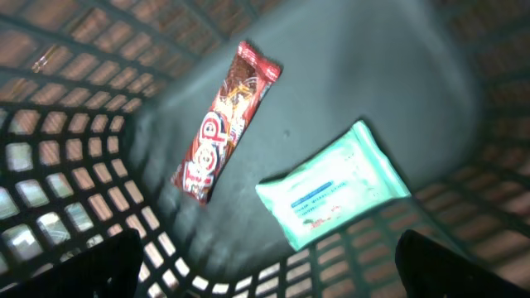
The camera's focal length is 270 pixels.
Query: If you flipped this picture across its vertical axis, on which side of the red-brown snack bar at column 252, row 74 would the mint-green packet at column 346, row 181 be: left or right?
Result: left
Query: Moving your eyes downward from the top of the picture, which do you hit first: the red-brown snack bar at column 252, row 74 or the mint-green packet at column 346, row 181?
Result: the red-brown snack bar
